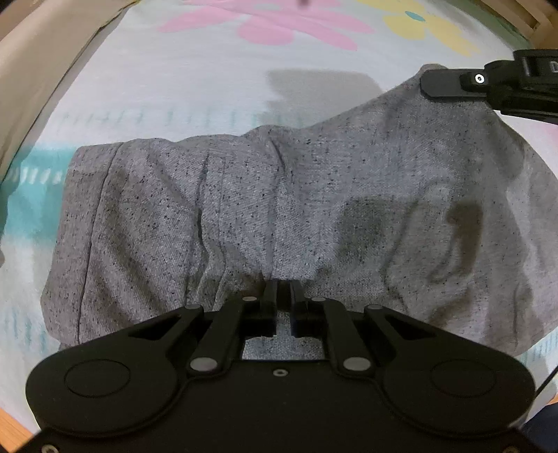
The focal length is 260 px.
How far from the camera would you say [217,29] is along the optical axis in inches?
8.82

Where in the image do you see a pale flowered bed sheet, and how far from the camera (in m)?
[195,80], 0.195 m

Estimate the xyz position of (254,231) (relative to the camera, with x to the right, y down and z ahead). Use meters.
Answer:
(-0.018, 0.002, 0.150)

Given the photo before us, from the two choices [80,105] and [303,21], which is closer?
[80,105]

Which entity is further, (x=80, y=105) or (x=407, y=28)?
(x=407, y=28)

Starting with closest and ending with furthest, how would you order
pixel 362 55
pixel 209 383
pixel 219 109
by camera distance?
pixel 209 383 < pixel 219 109 < pixel 362 55

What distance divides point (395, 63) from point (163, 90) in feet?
0.833

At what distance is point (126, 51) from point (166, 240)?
24.2 cm

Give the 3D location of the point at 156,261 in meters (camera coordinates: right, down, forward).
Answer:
(-0.080, 0.020, 0.148)

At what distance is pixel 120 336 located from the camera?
6.2cm

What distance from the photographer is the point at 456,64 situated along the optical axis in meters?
0.277

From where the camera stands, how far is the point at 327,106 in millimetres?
201

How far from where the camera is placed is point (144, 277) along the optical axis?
0.484 ft

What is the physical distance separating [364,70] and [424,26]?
270mm

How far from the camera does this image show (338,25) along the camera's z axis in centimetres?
25.4

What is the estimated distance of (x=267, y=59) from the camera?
0.697 feet

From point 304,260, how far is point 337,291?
2.7 centimetres

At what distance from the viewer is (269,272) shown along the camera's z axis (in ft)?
0.481
